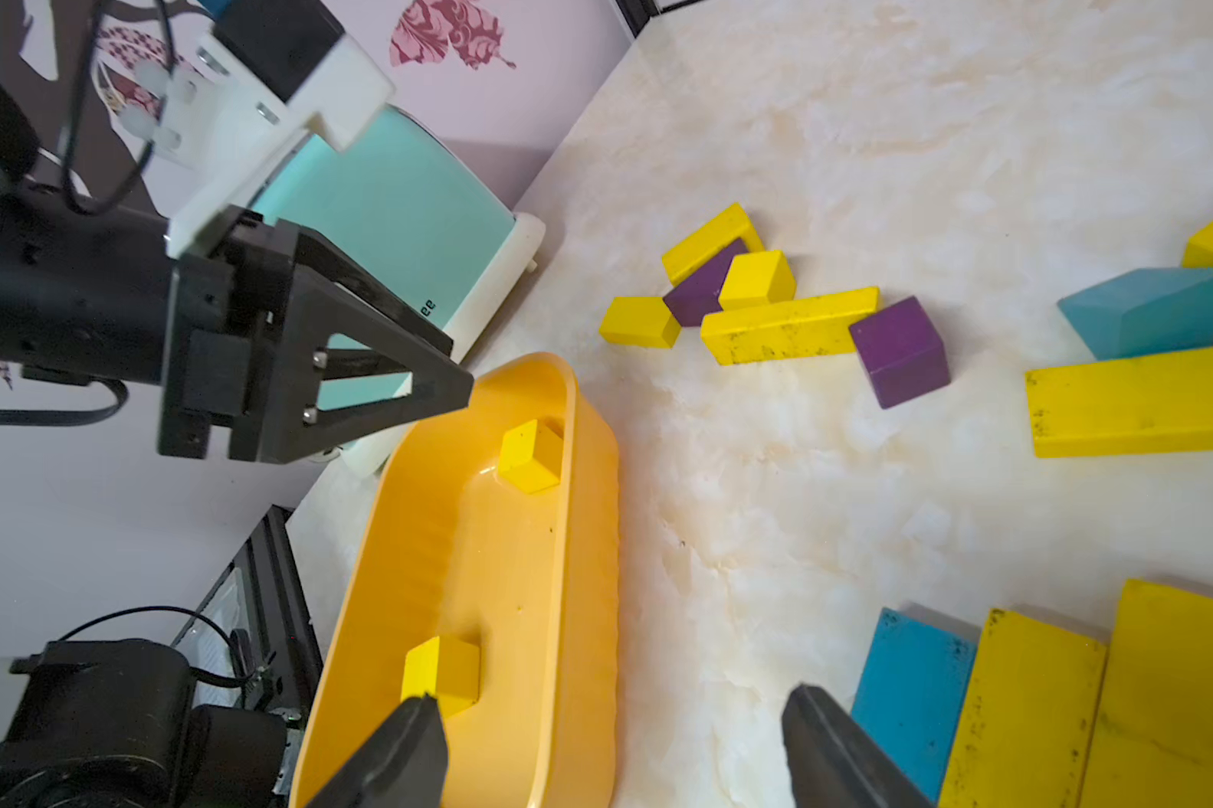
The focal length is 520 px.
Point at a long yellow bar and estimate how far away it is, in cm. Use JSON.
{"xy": [1093, 400], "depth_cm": 18.1}
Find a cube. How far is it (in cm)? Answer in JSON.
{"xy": [899, 346], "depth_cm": 21.8}
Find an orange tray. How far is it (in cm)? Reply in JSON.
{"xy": [486, 564], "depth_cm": 33.8}
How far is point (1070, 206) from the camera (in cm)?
23.3
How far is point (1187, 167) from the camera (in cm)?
21.3
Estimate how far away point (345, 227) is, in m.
0.40
